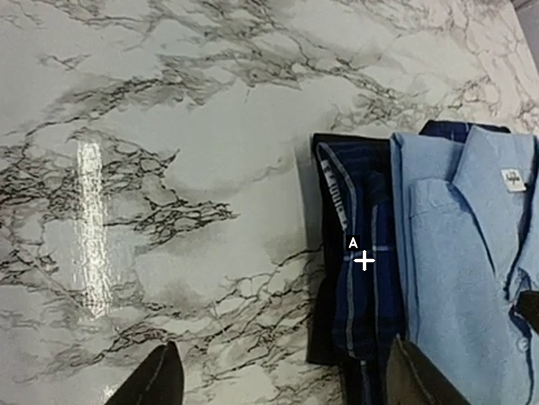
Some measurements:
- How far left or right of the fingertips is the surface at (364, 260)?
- right by 2.1 inches
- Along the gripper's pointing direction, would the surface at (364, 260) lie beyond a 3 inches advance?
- yes
